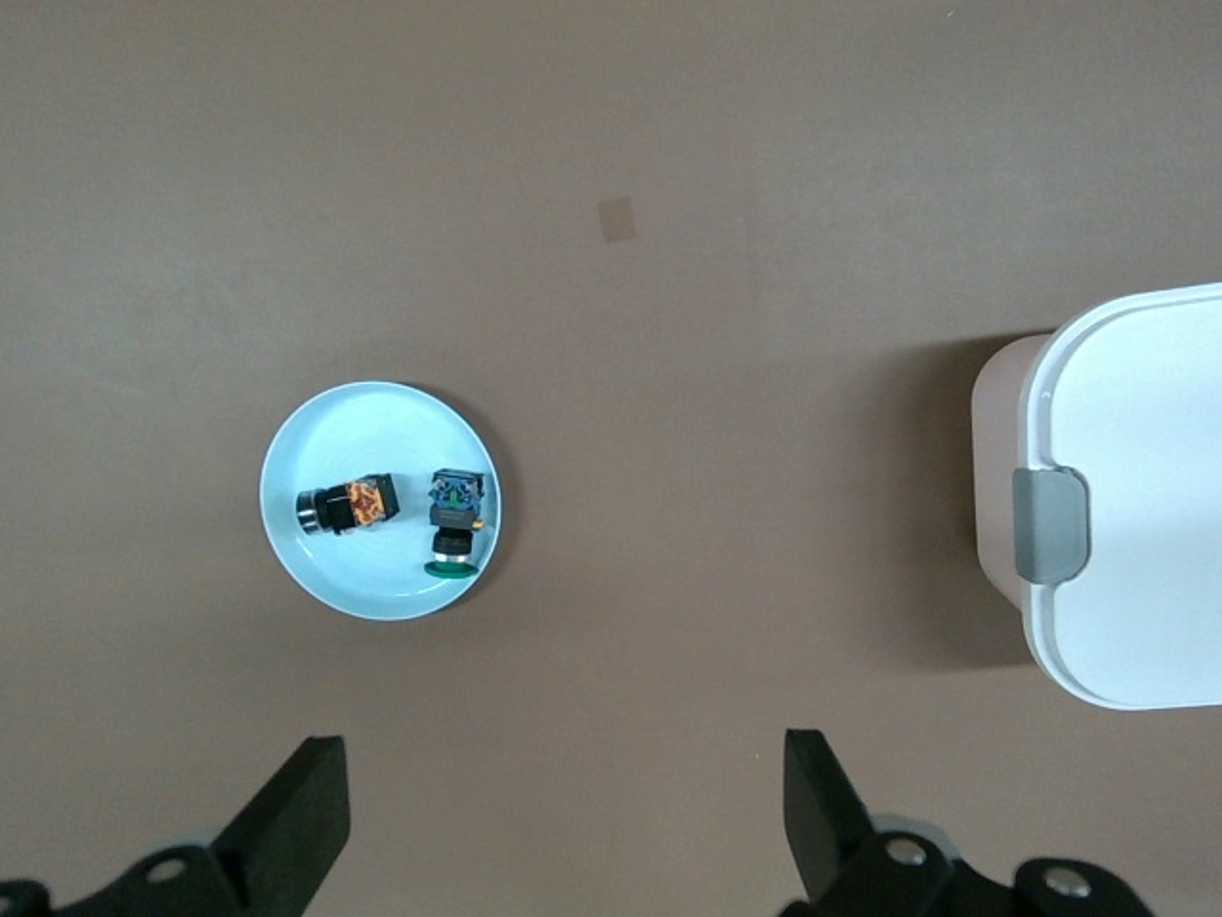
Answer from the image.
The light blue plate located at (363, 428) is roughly 18.2 cm across.
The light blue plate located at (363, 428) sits 56.2 cm from the camera.
